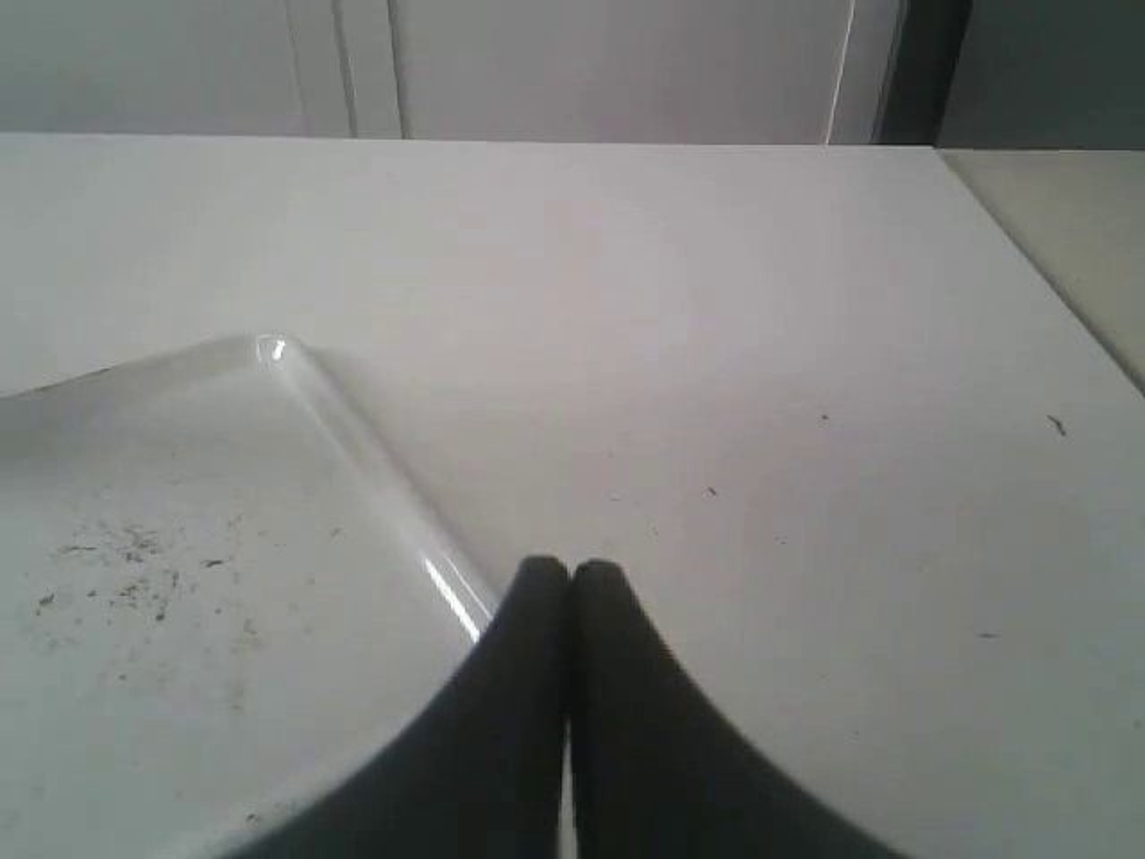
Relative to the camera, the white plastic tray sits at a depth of 318mm.
